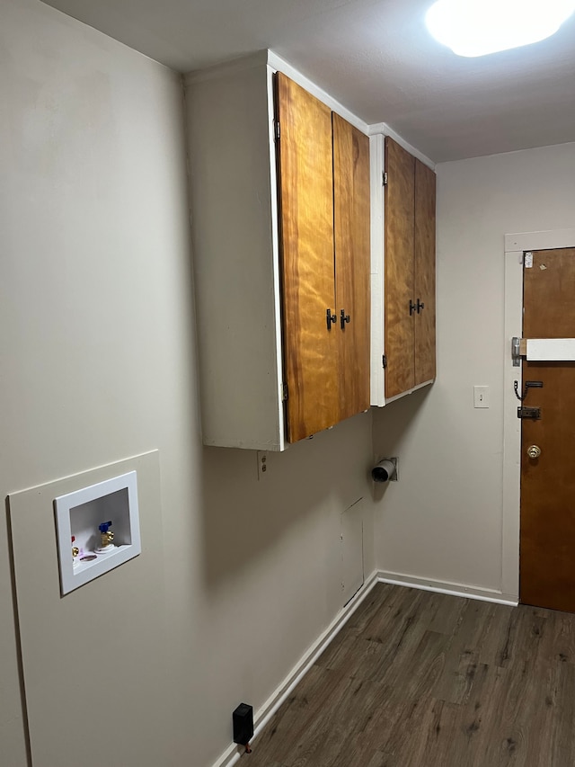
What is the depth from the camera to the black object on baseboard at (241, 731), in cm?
209.0
